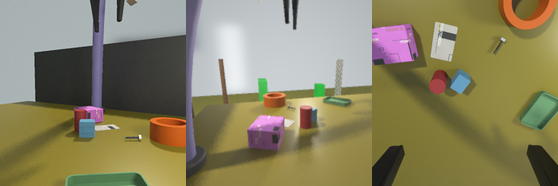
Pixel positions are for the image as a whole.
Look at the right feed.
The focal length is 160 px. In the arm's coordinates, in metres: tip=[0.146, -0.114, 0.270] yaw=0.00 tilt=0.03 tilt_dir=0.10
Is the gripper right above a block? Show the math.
Block: pixel (460, 81)
Going straight down, the gripper lands at: (461, 54)
Offset right in the picture: about -0.005 m
Offset up in the picture: about -0.055 m
Picture right, in the arm's axes = (cos(yaw), sin(yaw)) = (cos(0.00), sin(0.00)) = (1.000, 0.000)
Picture up, in the arm's axes = (-sin(yaw), cos(yaw)) = (0.000, 1.000)
Move = offset right * picture right + offset up * picture up = -0.005 * (1.000, 0.000) + (-0.055) * (0.000, 1.000) = (-0.005, -0.055) m
New position = tip + move = (0.146, -0.114) + (-0.005, -0.055) = (0.141, -0.169) m
Length of the move = sqrt((-0.005)^2 + (-0.055)^2) = 0.055 m
Lined up (within 0.02 m)? 0.055 >= 0.02, so no
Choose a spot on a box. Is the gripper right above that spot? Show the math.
Box: pixel (390, 44)
Going straight down, the gripper lands at: (461, 54)
Offset right in the picture: about -0.153 m
Offset up in the picture: about 0.037 m
Picture right, in the arm's axes = (cos(yaw), sin(yaw)) = (cos(0.00), sin(0.00)) = (1.000, 0.000)
Picture up, in the arm's axes = (-sin(yaw), cos(yaw)) = (0.000, 1.000)
Move = offset right * picture right + offset up * picture up = -0.153 * (1.000, 0.000) + 0.037 * (0.000, 1.000) = (-0.153, 0.037) m
New position = tip + move = (0.146, -0.114) + (-0.153, 0.037) = (-0.007, -0.077) m
Length of the move = sqrt((-0.153)^2 + 0.037^2) = 0.157 m
Lined up (within 0.02 m)? 0.157 >= 0.02, so no
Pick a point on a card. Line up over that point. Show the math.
Card: pixel (443, 41)
Going straight down, the gripper lands at: (461, 54)
Offset right in the picture: about -0.043 m
Offset up in the picture: about 0.033 m
Picture right, in the arm's axes = (cos(yaw), sin(yaw)) = (cos(0.00), sin(0.00)) = (1.000, 0.000)
Picture up, in the arm's axes = (-sin(yaw), cos(yaw)) = (0.000, 1.000)
Move = offset right * picture right + offset up * picture up = -0.043 * (1.000, 0.000) + 0.033 * (0.000, 1.000) = (-0.043, 0.033) m
New position = tip + move = (0.146, -0.114) + (-0.043, 0.033) = (0.103, -0.081) m
Length of the move = sqrt((-0.043)^2 + 0.033^2) = 0.054 m
Lined up to begin with (within 0.02 m)? 0.054 >= 0.02, so no
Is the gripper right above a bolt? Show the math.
Bolt: pixel (499, 44)
Going straight down, the gripper lands at: (461, 54)
Offset right in the picture: about 0.094 m
Offset up in the picture: about 0.026 m
Picture right, in the arm's axes = (cos(yaw), sin(yaw)) = (cos(0.00), sin(0.00)) = (1.000, 0.000)
Picture up, in the arm's axes = (-sin(yaw), cos(yaw)) = (0.000, 1.000)
Move = offset right * picture right + offset up * picture up = 0.094 * (1.000, 0.000) + 0.026 * (0.000, 1.000) = (0.094, 0.026) m
New position = tip + move = (0.146, -0.114) + (0.094, 0.026) = (0.240, -0.088) m
Length of the move = sqrt(0.094^2 + 0.026^2) = 0.098 m
Lined up (within 0.02 m)? 0.098 >= 0.02, so no
